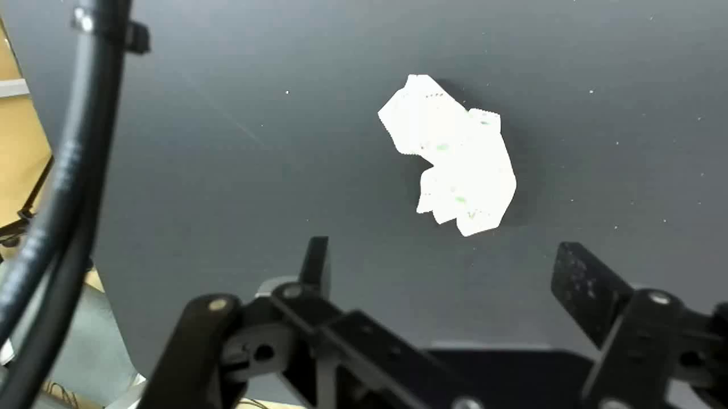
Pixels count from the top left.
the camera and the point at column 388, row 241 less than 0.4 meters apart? no
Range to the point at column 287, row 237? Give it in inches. Roughly 22.2 inches from the viewpoint.
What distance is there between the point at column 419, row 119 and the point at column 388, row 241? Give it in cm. About 16.2 centimeters apart.
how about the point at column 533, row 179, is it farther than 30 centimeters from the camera yes
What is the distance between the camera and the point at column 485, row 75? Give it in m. I'd estimate 0.428 meters.
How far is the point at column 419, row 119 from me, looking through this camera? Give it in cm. It's 45.4 centimeters away.
